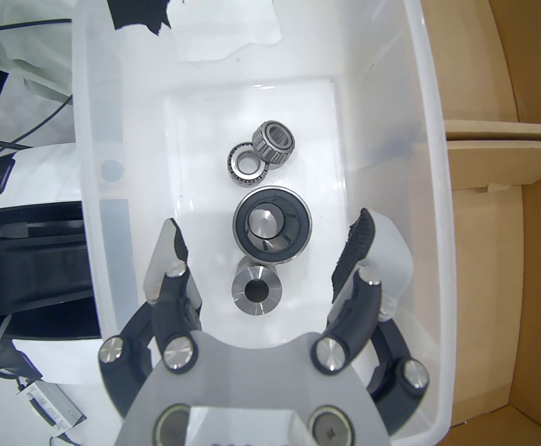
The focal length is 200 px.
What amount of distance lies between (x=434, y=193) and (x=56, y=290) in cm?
69.6

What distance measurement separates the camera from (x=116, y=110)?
0.13 m

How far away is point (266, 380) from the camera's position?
0.172ft

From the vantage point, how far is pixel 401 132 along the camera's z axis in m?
0.12

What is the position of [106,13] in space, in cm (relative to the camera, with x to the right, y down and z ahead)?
(-9.3, -11.8, 10.4)

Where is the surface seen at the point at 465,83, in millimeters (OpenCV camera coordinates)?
(215, -141, 194)

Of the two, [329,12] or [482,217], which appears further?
[482,217]

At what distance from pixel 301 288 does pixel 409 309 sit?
0.305 ft

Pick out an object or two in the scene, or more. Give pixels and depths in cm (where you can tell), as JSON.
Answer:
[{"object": "large black-and-steel round bearing", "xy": [272, 231]}, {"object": "short steel sleeve", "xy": [256, 290], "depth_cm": 14.8}, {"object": "clear plastic bin", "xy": [427, 177]}]

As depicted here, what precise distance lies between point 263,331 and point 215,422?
0.564 ft

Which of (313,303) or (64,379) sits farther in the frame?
(64,379)

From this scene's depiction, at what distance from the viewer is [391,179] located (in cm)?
14.1

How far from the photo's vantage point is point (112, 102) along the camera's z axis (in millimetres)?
124

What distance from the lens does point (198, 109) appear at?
0.19m

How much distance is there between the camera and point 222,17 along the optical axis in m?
0.19

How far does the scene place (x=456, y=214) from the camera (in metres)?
0.20

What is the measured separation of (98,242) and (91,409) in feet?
3.94

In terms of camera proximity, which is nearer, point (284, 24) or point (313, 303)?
point (284, 24)
